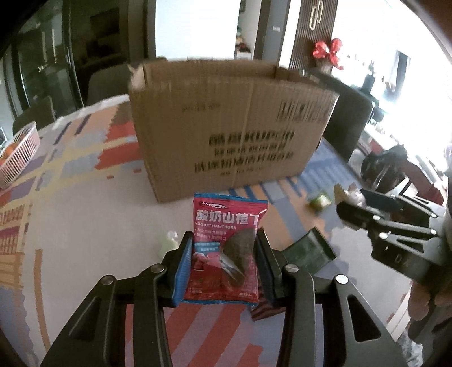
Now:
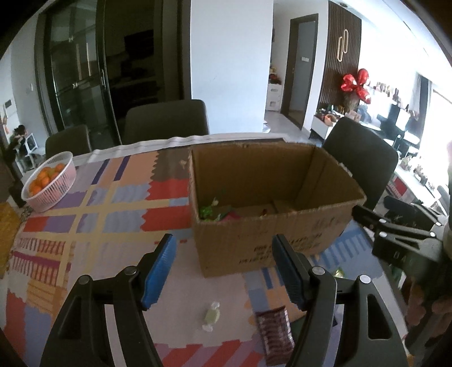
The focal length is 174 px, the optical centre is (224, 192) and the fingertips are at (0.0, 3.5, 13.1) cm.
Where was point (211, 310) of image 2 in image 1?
[168, 241]
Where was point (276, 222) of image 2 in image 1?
[228, 90]
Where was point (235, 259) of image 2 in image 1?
[188, 160]
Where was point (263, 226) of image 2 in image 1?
[211, 92]
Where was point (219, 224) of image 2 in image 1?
[158, 90]
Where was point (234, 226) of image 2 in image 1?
[174, 88]
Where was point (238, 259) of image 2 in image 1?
[191, 160]
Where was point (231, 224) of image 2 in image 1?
[171, 85]
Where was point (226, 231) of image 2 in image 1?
[167, 98]
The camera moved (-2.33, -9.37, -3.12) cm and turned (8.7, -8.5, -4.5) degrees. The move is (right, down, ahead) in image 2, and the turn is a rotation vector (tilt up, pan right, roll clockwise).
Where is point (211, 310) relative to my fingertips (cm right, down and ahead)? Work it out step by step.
In image 1: (168, 241)
Lens distortion: too large to triangulate
Depth by eye: about 21.3 cm
Right of the camera: about -1.8 cm
Down from the camera: about 17.5 cm
From the fingertips = (right, down, depth) - fingertips = (-1.8, 17.5, 21.3) - (0.0, 3.5, 13.1) = (-1.8, 14.0, 8.2) cm
Between the fingers? no
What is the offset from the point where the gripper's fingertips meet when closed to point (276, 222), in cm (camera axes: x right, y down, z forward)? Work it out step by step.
In image 1: (228, 90)
Lens distortion: too large to triangulate
Depth by eye: about 16.6 cm
Right of the camera: about 5.2 cm
Down from the camera: about 3.1 cm
From the fingertips = (right, down, depth) - fingertips = (5.2, 3.1, 16.6) - (0.0, 3.5, 13.1) = (5.2, -0.4, 3.5) cm
Between the fingers? no
